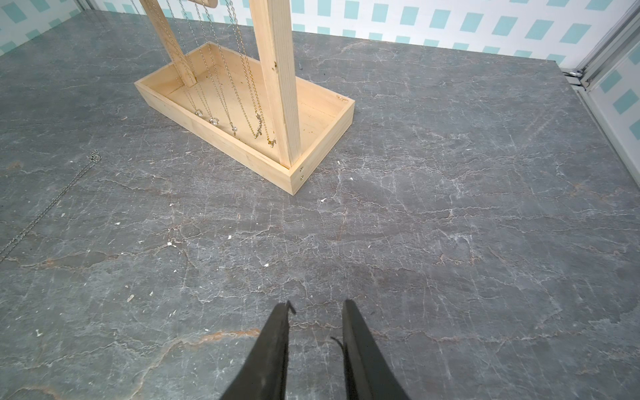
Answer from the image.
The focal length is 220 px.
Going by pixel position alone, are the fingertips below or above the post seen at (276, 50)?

below

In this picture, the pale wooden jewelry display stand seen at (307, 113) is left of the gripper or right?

left

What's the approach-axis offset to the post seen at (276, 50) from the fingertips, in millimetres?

131 mm

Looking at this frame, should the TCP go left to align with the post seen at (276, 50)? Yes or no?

yes

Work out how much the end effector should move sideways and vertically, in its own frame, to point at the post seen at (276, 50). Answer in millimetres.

30 mm left, 102 mm up

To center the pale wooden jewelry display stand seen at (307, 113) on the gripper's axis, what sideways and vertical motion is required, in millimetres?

15 mm left, 35 mm up

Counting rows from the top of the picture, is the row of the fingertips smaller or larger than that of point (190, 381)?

smaller

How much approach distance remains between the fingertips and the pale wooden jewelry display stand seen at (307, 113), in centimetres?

31.3 cm

